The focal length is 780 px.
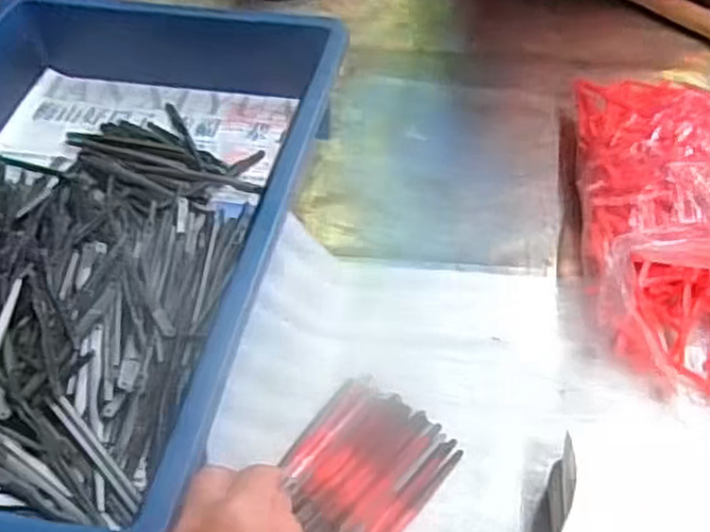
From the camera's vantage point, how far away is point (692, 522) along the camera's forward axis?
1.382 feet

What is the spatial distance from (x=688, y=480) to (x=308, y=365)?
230 mm

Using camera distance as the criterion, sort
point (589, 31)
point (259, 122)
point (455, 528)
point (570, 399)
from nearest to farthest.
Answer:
point (455, 528)
point (570, 399)
point (259, 122)
point (589, 31)

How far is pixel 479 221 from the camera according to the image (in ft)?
1.902

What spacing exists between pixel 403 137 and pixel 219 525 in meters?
0.385

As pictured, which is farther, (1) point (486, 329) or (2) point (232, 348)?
(1) point (486, 329)

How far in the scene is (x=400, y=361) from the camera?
49.8cm

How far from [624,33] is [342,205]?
1.113 feet

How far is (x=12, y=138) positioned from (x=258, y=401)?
334 millimetres

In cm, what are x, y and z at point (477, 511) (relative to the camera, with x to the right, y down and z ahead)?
(6.8, 13.6, 43.3)

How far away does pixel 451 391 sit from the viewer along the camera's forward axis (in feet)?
1.586

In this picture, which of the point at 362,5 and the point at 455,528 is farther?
the point at 362,5

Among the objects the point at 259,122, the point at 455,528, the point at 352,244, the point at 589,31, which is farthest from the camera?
the point at 589,31

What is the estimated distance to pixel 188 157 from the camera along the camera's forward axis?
0.608 m

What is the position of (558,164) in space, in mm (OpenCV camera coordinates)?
(159, -80, 604)

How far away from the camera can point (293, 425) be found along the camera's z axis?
46.7 cm

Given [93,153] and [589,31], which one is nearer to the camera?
[93,153]

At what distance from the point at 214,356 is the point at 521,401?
18.6 centimetres

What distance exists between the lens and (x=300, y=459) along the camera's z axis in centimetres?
43.5

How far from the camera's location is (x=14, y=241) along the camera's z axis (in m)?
0.535

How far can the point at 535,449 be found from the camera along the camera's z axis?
449mm

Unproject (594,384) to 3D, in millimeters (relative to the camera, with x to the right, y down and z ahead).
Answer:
(148, 74, 479)

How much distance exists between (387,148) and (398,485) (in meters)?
0.296
